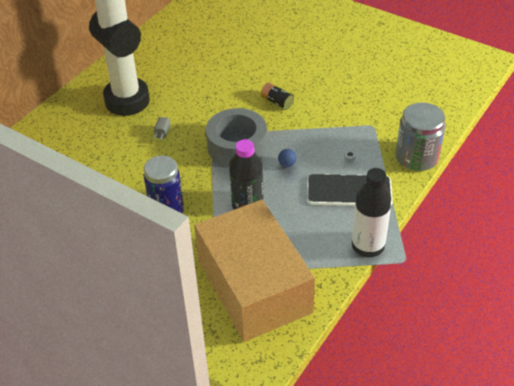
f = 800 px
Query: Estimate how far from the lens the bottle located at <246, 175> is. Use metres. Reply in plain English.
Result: Somewhere near 1.35 m.
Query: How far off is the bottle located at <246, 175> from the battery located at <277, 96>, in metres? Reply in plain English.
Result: Best guess: 0.31 m.
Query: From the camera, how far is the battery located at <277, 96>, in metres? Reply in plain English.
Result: The depth is 1.60 m.
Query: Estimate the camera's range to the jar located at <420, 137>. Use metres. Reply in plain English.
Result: Looks like 1.42 m.
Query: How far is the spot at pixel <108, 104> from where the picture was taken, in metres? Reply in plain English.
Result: Looks like 1.61 m.
